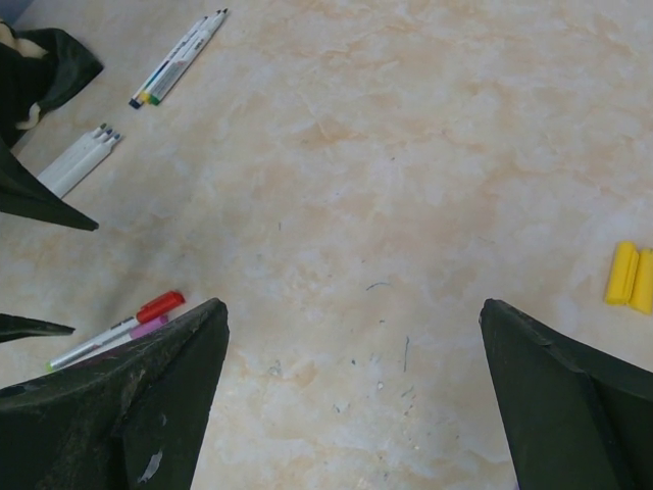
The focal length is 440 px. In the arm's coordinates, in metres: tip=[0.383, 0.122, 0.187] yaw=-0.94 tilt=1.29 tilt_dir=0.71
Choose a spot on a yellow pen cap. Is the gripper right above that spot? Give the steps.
Yellow pen cap: pixel (620, 280)
Where the gripper would land: (429, 375)
Gap right in the image ≈ 0.127 m
Gap up in the image ≈ 0.052 m
Image right, in the arm's axes = (cos(yaw), sin(yaw)) = (cos(-0.94), sin(-0.94)) = (0.590, -0.808)
Image up, in the arm's axes = (-sin(yaw), cos(yaw)) = (0.808, 0.590)
Move = gap right × image right + gap up × image up = 0.127 × (0.590, -0.808) + 0.052 × (0.808, 0.590) = (0.117, -0.072) m
Target = tip + move = (0.383, 0.122) + (0.117, -0.072) = (0.500, 0.050) m
Distance to move = √(0.117² + (-0.072)²) = 0.137 m
Lined up (within 0.02 m)? 0.137 ≥ 0.02, so no
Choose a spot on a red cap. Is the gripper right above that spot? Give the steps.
Red cap: pixel (167, 301)
Where the gripper would land: (429, 375)
Gap right in the image ≈ -0.216 m
Gap up in the image ≈ 0.066 m
Image right, in the arm's axes = (cos(yaw), sin(yaw)) = (cos(-0.94), sin(-0.94)) = (0.590, -0.808)
Image up, in the arm's axes = (-sin(yaw), cos(yaw)) = (0.808, 0.590)
Move = gap right × image right + gap up × image up = -0.216 × (0.590, -0.808) + 0.066 × (0.808, 0.590) = (-0.074, 0.213) m
Target = tip + move = (0.383, 0.122) + (-0.074, 0.213) = (0.309, 0.335) m
Distance to move = √((-0.074)² + 0.213²) = 0.225 m
Lined up (within 0.02 m)? 0.225 ≥ 0.02, so no
